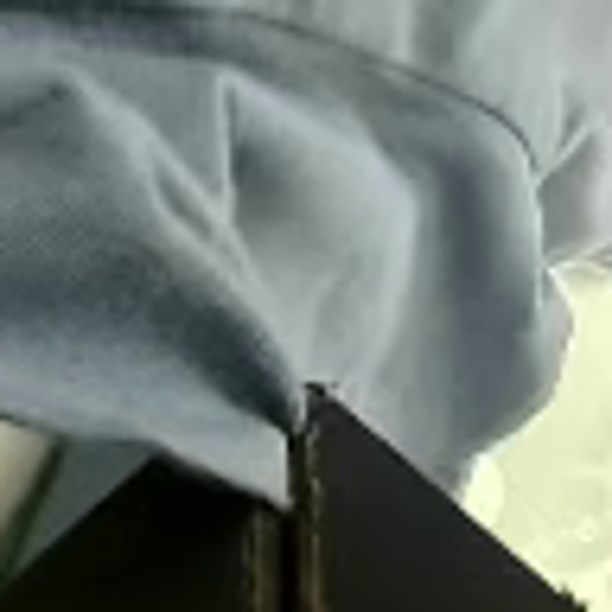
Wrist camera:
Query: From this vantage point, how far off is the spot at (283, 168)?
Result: ~222 millimetres
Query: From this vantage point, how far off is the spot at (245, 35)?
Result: ~211 millimetres
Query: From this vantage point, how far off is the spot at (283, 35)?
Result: ~218 millimetres
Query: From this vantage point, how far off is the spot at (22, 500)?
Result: ~218 millimetres
